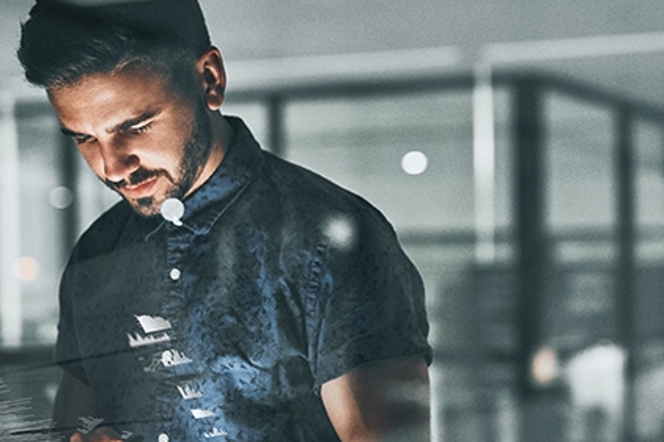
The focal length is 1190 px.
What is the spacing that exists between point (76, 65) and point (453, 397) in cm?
76

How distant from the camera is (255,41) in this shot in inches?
71.1

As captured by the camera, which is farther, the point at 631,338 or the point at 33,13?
the point at 33,13

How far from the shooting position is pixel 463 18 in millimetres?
1734

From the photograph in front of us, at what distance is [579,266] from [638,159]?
0.17 meters

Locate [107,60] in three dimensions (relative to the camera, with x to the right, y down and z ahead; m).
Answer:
(-0.33, -0.24, 1.78)

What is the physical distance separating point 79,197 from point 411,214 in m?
0.53

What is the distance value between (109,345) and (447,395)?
1.72 feet

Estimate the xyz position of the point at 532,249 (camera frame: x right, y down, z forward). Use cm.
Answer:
(28, 4, 168)

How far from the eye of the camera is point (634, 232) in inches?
63.5

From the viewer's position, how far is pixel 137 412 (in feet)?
5.75

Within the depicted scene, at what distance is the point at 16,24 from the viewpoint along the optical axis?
1976mm

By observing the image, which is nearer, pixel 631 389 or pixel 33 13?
pixel 631 389

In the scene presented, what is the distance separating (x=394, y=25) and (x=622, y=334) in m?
0.56

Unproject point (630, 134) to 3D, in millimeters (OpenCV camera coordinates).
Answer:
(411, -119, 1634)

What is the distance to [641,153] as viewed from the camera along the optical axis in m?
1.62

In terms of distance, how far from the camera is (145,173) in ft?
5.74

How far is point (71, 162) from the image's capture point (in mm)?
1849

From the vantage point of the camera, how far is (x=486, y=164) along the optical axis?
169 cm

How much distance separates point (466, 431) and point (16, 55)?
0.94 meters
